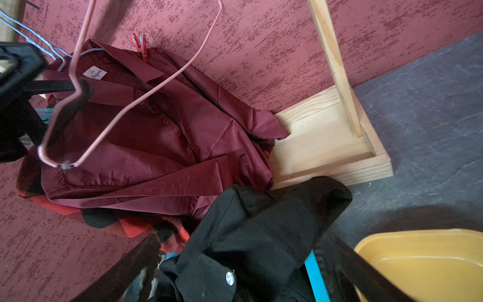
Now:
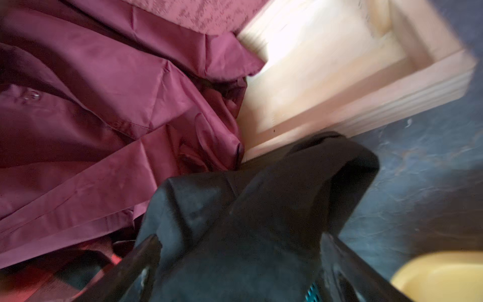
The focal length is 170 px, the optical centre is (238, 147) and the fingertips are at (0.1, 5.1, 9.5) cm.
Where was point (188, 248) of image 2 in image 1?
[249, 219]
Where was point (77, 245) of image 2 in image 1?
[161, 215]
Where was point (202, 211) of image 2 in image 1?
[255, 204]
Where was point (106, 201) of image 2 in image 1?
[198, 188]
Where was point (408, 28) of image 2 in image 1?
[367, 138]
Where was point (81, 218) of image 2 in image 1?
[188, 192]
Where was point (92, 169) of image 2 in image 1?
[193, 168]
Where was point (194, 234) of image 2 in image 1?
[251, 214]
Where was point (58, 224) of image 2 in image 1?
[179, 191]
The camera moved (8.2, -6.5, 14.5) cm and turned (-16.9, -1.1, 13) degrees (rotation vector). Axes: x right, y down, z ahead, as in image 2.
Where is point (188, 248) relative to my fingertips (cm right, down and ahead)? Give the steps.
Same point in image 1: (249, 219)
Lens distortion: small
Corrected for the turn = (249, 219) rotated by (16.9, 1.1, -13) degrees = (261, 161)
Shift in y = 161 - 248 = -87 px
Pixels from centre = 161 - 147 = 14 px
Depth = (focal length * move down - pixels from centre * move ahead) / shift = (170 * (-6.5) - 14 * 14.5) / (-87) = (-1105 - 203) / (-87) = -1308 / (-87) = 15.0 cm
Right of the camera: about -4.5 cm
Down from the camera: about 8.3 cm
From the fingertips = (right, down, depth) - fingertips = (-4.5, 8.3, 15.0) - (0.1, 5.1, 9.5) = (-4.6, 3.2, 5.5) cm
Between the fingers? no
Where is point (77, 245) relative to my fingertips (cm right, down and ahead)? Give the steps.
Same point in image 1: (161, 215)
Lens distortion: small
Corrected for the turn = (161, 215) rotated by (16.9, 1.1, -13) degrees = (181, 175)
Shift in x = 181 - 77 = 104 px
Pixels from centre = 181 - 238 = -57 px
Depth = (focal length * move right - pixels from centre * move ahead) / shift = (170 * 8.2 - (-57) * 14.5) / 104 = (1394 - (-826.5)) / 104 = 2220.5 / 104 = 21.4 cm
Right of the camera: about -20.4 cm
Down from the camera: about 11.6 cm
From the fingertips = (right, down, depth) - fingertips = (-20.4, 11.6, 21.4) - (0.1, 5.1, 9.5) = (-20.5, 6.5, 11.9) cm
Between the fingers? no
